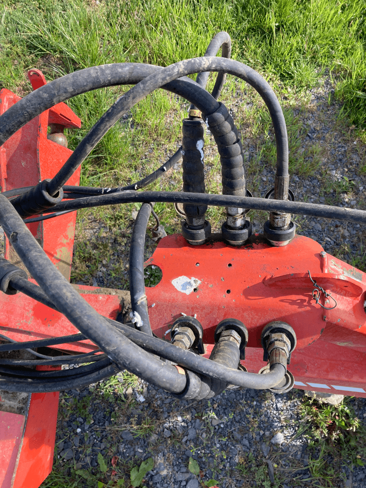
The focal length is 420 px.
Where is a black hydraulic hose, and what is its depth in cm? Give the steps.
Pixel: (160, 82)
Edge pixels: (47, 186), (271, 90)
Size in the image = √((271 − 47)² + (186 − 90)²) = 244 px
Real size ≈ 36.0 cm
Distance = focal length × real size ÷ size in the image = 420 × 36.0 ÷ 244 = 62.0 cm
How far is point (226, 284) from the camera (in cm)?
75.8
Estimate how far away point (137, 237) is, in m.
0.716
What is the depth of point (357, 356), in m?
0.874
